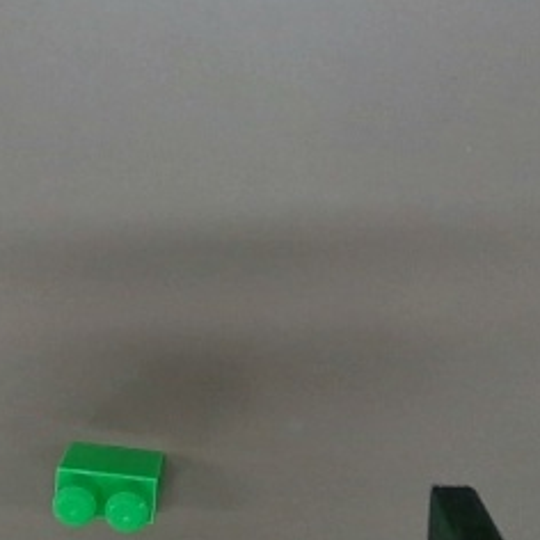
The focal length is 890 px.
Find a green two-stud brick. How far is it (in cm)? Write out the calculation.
Pixel: (110, 486)
Edges: (56, 482), (160, 492)
Span in the image = √((160 - 56)² + (492 - 482)²) = 104 px
True span ≈ 6.4 cm
Depth = focal length · true span / span in the image = 890 · 6.4 / 104 = 54.8 cm
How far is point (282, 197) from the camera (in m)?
0.555
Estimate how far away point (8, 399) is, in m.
0.576
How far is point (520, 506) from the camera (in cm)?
58.0
